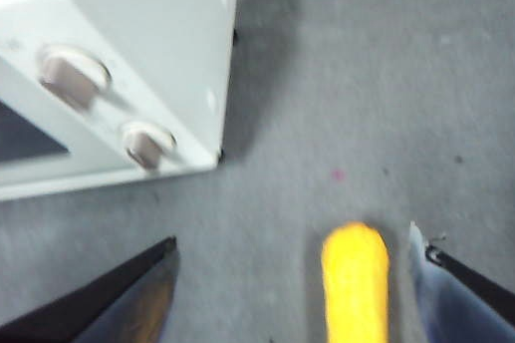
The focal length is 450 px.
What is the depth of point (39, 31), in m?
0.230
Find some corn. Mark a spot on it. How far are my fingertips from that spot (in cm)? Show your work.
Where the fingertips would meet: pixel (301, 269), depth ≈ 12.3 cm
Corn: pixel (357, 307), depth ≈ 27.2 cm
Ahead = object depth - fingertip depth = 27.2 - 12.3 = 14.9 cm
Right of the fingertips ≈ 3.5 cm
Down from the fingertips ≈ 5.8 cm
Straight-line distance = √(ahead² + right² + down²) = √(14.9² + 3.5² + 5.8²) = 16.4 cm
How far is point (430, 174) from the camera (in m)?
0.333
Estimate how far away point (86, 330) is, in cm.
8.0
